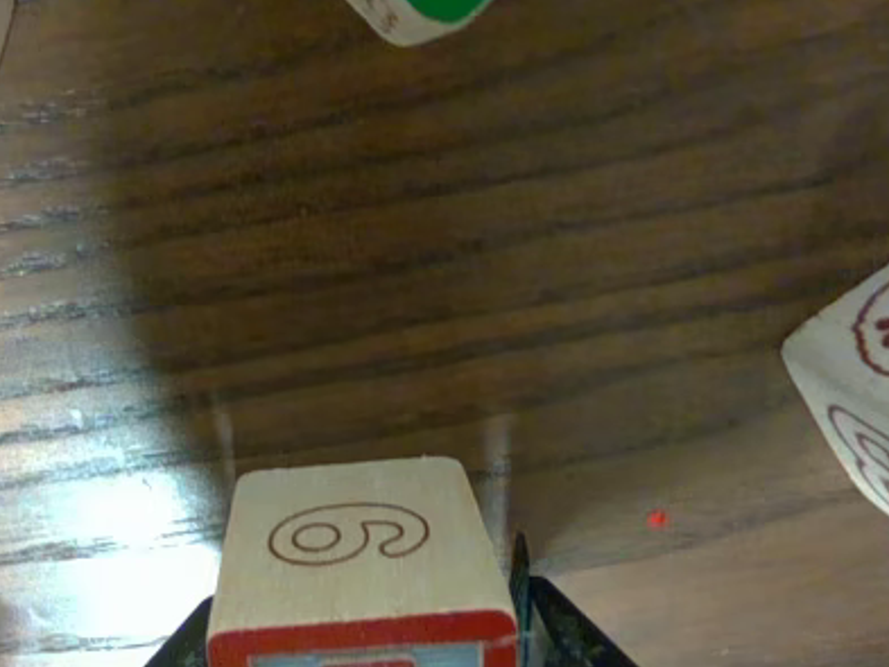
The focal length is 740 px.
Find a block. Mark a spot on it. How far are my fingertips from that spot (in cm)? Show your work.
Where the fingertips would meet: at (357, 652), depth ≈ 9.5 cm
Block: at (363, 625), depth ≈ 7.8 cm
Ahead = object depth - fingertip depth = 7.8 - 9.5 = -1.7 cm
Right of the fingertips ≈ 0.1 cm
Down from the fingertips ≈ -0.9 cm
Distance = sqrt(ahead^2 + right^2 + down^2) = sqrt((-1.7)^2 + 0.1^2 + (-0.9)^2) = 1.9 cm
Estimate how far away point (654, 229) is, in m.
0.088
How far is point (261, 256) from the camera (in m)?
0.086
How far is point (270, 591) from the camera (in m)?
0.082
